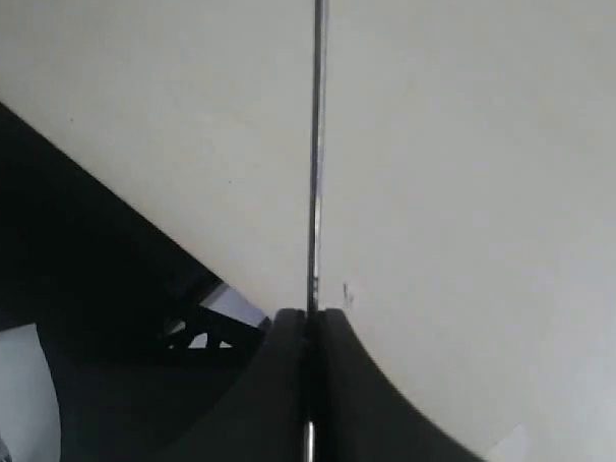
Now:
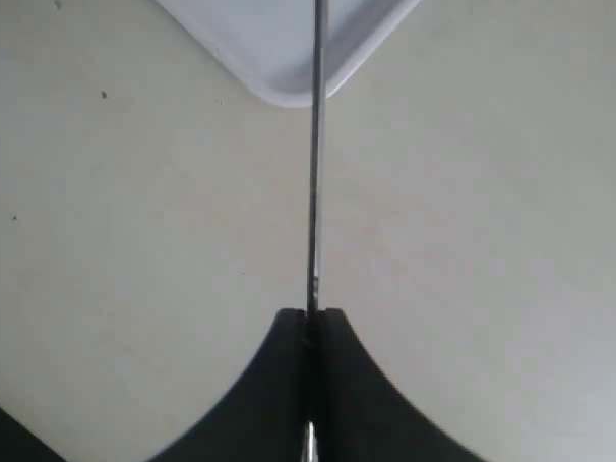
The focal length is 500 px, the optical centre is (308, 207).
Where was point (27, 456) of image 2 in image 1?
[110, 220]
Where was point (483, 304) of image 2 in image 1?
[607, 17]
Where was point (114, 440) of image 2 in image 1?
[198, 198]
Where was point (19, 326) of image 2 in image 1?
[96, 74]
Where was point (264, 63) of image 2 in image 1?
out of view
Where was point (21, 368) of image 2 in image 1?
[101, 122]
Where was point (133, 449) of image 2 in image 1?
[218, 208]
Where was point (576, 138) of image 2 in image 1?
out of view
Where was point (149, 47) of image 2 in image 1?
out of view
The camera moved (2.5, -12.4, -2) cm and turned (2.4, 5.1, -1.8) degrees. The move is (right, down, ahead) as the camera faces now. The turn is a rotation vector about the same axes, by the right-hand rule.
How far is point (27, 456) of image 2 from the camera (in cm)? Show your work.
Match in image 1: (110, 220)
Lens distortion: small
Corrected for the turn = (110, 220) rotated by (-2.4, -5.1, 1.8) degrees = (55, 235)
Shift in y = 235 - 456 = -221 px
Pixels from centre = 235 - 207 = 28 px
Depth = (focal length * move down - pixels from centre * move ahead) / shift = (500 * (-12.4) - 28 * (-2)) / (-221) = (-6200 - (-56)) / (-221) = -6144 / (-221) = 27.8 cm
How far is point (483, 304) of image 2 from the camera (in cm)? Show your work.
Match in image 1: (607, 17)
Lens distortion: small
Corrected for the turn = (607, 17) rotated by (-2.4, -5.1, 1.8) degrees = (551, 57)
Shift in y = 57 - 304 = -247 px
Pixels from centre = 57 - 207 = -150 px
Depth = (focal length * move down - pixels from centre * move ahead) / shift = (500 * (-12.4) - (-150) * (-2)) / (-247) = (-6200 - 300) / (-247) = -6500 / (-247) = 26.3 cm
